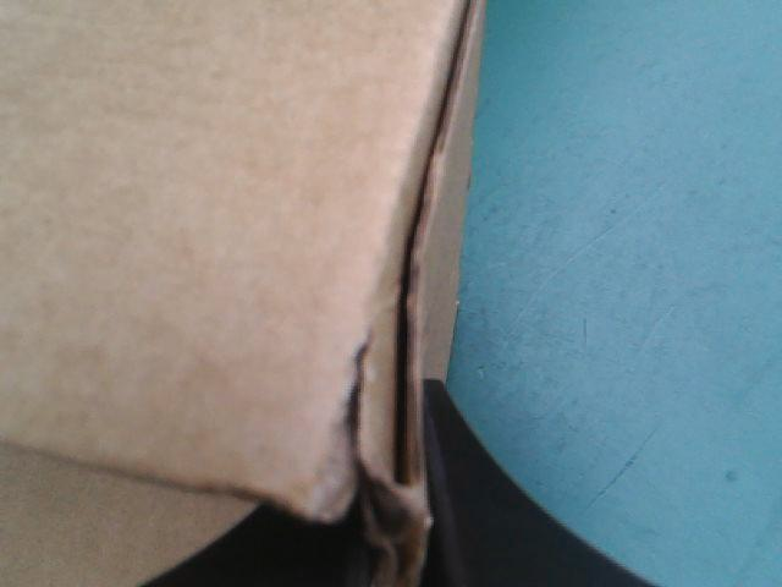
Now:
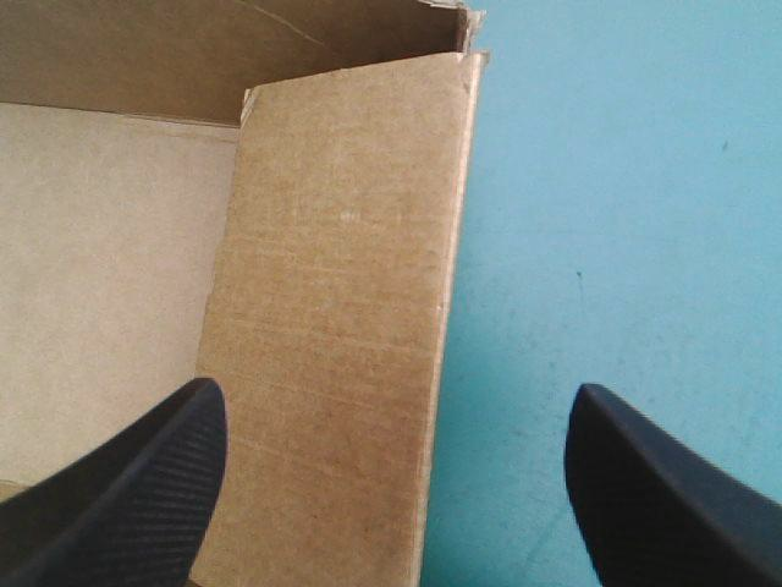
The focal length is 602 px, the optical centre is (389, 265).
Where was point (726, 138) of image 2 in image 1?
out of view
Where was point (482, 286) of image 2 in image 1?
[753, 102]
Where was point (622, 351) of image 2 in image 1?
out of view
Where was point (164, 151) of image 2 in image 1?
out of view
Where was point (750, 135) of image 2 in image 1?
out of view
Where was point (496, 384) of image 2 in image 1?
[756, 193]
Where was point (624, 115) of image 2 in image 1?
out of view
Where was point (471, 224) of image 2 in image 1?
[750, 46]
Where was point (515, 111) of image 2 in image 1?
out of view
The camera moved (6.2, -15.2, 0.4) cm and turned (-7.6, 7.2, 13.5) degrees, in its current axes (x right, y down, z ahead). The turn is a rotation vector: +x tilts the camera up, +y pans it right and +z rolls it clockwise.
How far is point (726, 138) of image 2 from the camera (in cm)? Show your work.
Match in image 1: out of view, so can't triangulate
Estimated depth ≈ 27.4 cm
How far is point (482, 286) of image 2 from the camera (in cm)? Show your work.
Match in image 1: (753, 102)
Lens distortion: small
With the camera's turn undone = (753, 102) rotated by (7.6, -7.2, -13.5) degrees = (618, -46)
Parallax in y = -46 − 286 = -332 px
Pixels from centre = -46 − 265 = -311 px
Depth = (focal length × move down − pixels from centre × move ahead) ÷ parallax = (602 × (-15.2) − (-311) × 0.4) ÷ (-332) = (-9150.4 − (-124.4)) ÷ (-332) = -9026 ÷ (-332) = 27.2 cm
